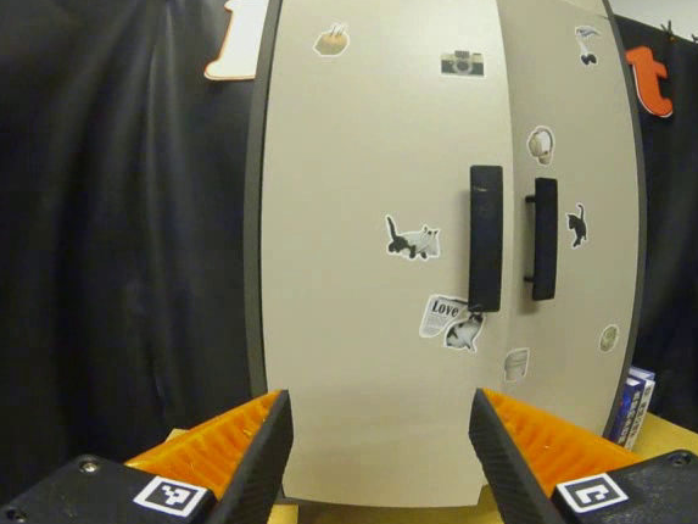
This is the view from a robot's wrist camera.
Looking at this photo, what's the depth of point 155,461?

3.2in or so.

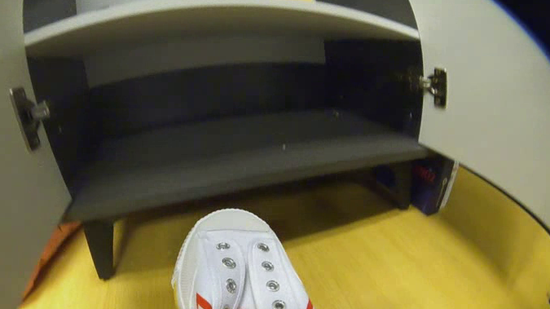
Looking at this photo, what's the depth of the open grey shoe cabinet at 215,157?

10.9in or so.

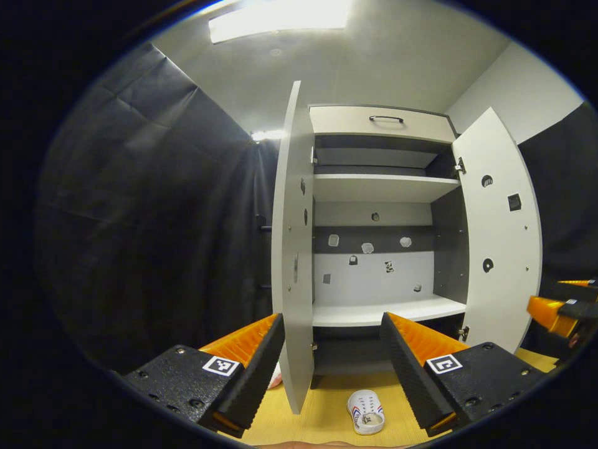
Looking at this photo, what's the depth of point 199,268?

27.4in or so.

